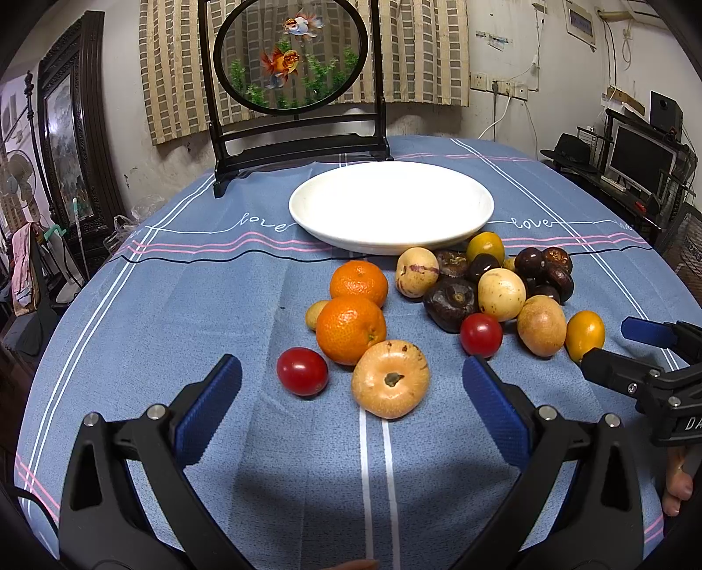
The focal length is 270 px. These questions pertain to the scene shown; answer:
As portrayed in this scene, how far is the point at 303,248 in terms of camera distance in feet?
0.949

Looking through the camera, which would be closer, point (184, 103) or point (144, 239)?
point (144, 239)

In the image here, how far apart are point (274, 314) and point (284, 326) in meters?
0.016

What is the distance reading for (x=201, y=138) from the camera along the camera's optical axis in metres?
1.016

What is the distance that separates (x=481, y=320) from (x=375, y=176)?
31.3 centimetres

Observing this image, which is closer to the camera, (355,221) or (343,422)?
(343,422)

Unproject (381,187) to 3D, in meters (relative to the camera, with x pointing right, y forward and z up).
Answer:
(0.047, 0.396, 0.139)

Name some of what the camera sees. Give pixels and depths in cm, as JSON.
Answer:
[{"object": "tan dimpled fruit", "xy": [391, 379], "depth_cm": 14.0}, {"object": "white plate", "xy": [391, 211], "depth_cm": 33.7}, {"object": "blue tablecloth", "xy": [175, 307], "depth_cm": 22.3}, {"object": "orange", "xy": [351, 329], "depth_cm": 15.5}, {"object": "red tomato", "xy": [302, 371], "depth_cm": 14.8}]

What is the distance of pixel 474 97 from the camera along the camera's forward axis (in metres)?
0.953

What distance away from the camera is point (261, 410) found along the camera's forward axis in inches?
5.88

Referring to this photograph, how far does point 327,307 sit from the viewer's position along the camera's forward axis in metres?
0.166

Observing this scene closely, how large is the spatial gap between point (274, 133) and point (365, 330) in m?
1.182

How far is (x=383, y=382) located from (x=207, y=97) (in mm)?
579

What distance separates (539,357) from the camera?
6.29 inches

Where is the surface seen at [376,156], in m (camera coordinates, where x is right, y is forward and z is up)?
(0.056, 0.553, 0.268)

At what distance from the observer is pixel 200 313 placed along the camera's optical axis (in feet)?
0.711

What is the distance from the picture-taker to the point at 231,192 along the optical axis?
45.4 cm

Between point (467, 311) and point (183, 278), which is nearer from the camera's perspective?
point (467, 311)
